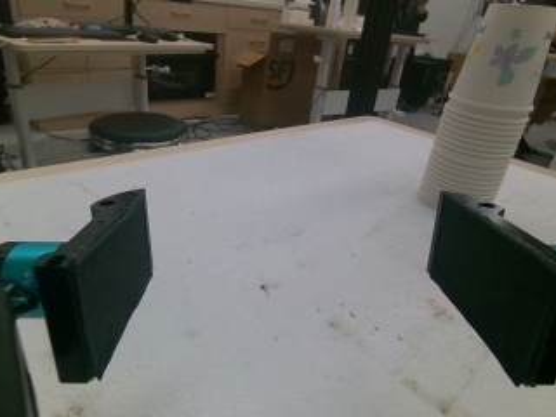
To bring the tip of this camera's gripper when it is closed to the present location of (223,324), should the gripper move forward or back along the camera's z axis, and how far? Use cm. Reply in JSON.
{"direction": "forward", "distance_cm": 10.5}

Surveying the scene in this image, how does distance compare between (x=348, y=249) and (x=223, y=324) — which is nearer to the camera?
(x=223, y=324)

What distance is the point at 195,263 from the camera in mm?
266

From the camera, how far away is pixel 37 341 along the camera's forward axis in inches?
7.42

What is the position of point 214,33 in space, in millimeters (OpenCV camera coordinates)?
(-447, -1224, 2614)

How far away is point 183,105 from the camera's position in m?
2.683

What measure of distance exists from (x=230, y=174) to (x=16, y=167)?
1.613m

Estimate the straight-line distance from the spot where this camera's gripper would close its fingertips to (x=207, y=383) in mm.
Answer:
111

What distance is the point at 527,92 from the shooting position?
0.336 metres

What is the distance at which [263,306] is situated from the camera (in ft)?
0.774

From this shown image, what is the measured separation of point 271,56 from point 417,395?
2.516 metres

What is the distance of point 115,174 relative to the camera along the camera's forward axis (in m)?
0.377

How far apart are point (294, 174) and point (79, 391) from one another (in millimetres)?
314

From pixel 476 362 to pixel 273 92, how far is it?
254.0cm

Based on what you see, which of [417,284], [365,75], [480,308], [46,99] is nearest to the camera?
[480,308]

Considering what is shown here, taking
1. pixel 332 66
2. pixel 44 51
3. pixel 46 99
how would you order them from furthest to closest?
pixel 332 66
pixel 46 99
pixel 44 51

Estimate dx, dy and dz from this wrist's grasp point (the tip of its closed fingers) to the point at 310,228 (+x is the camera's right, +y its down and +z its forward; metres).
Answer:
(0.024, 0.010, 0.216)

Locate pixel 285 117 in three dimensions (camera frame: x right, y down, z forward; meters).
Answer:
(0.052, -0.661, 2.741)

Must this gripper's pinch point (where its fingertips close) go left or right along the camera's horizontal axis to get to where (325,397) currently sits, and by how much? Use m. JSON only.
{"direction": "right", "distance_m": 0.020}

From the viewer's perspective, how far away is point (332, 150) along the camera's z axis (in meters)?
0.530

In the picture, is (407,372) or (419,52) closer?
(407,372)

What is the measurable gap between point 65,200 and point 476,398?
1.081 feet

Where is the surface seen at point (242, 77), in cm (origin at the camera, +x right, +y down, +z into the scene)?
(-26.1, -94.7, 270.9)

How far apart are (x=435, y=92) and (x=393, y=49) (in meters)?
1.530

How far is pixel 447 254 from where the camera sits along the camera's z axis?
10.2cm

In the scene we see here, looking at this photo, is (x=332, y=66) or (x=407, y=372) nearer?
(x=407, y=372)

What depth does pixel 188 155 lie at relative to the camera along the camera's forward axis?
1.478 feet
